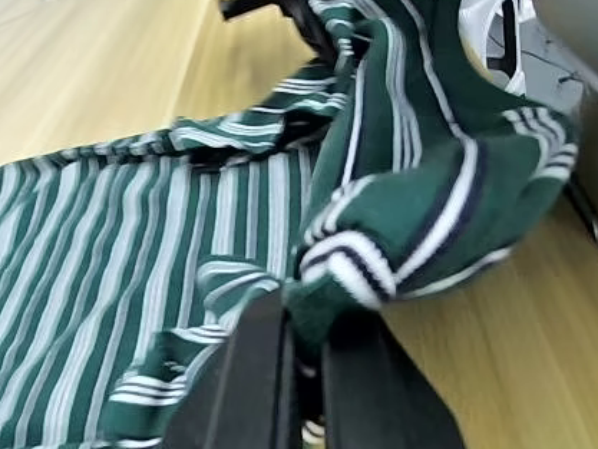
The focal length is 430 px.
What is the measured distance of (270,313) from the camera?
73mm

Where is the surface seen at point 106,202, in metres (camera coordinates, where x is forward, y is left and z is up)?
(0.288, 0.129, 0.014)

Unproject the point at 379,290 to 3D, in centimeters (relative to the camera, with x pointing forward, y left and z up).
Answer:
(6.7, -1.2, -1.0)

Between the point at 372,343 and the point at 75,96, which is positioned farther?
the point at 75,96

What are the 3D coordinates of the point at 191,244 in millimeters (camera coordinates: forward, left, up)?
(239, 60, -11)

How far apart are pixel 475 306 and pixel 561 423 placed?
5.3 cm

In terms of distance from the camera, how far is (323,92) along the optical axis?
292 millimetres

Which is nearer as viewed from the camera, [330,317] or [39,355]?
[330,317]

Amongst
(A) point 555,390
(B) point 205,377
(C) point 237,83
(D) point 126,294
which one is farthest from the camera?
(C) point 237,83

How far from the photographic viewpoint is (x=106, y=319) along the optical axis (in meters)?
0.216

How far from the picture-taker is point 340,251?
0.067 meters

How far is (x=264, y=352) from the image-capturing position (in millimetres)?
65

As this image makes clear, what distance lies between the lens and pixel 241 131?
11.14 inches

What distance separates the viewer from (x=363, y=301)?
67 millimetres

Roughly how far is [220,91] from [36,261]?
0.197 metres

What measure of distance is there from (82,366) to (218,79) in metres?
0.271

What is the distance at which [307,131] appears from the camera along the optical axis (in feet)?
0.902

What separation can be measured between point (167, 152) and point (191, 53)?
0.182 m

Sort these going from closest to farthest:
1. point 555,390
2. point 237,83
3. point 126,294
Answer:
1. point 555,390
2. point 126,294
3. point 237,83

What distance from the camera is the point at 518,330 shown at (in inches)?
6.97

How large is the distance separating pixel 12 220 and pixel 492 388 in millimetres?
318

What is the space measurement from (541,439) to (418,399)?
118 millimetres

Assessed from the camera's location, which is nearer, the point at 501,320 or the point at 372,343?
the point at 372,343
